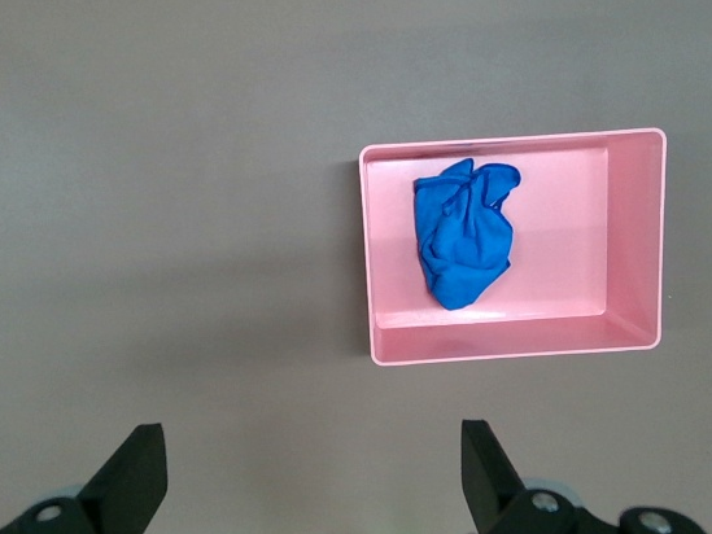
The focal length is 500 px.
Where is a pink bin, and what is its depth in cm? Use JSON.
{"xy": [579, 290], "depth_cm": 64.4}
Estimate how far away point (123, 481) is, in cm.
12.1
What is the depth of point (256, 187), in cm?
62.7
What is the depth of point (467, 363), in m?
0.66
